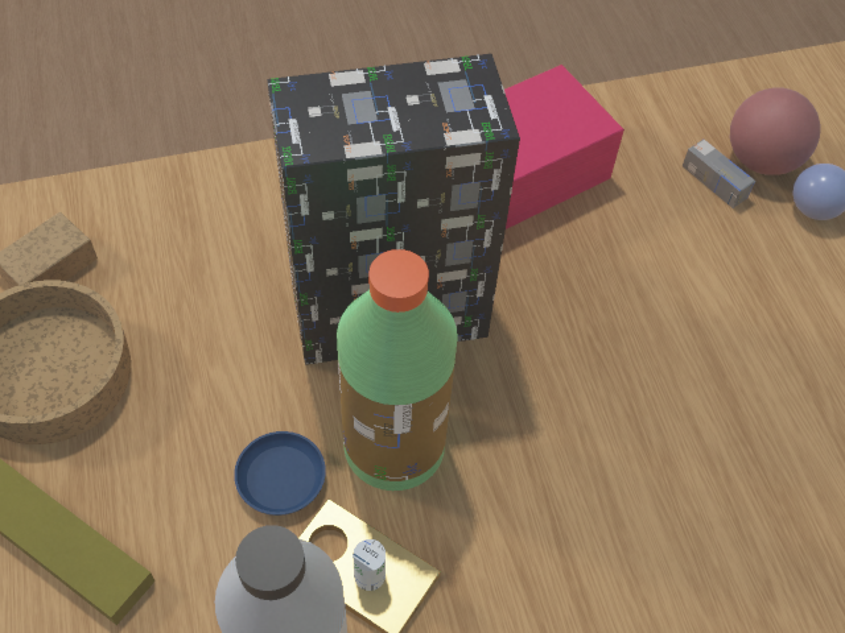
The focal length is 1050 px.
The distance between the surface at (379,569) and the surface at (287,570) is 6.0 inches.
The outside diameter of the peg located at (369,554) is 0.8 inches.
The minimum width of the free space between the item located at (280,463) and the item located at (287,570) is 2.4 inches.
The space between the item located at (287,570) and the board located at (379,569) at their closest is 0.5 inches.
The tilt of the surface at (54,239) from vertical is 90 degrees.
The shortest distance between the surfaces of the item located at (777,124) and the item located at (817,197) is 0.2 inches.
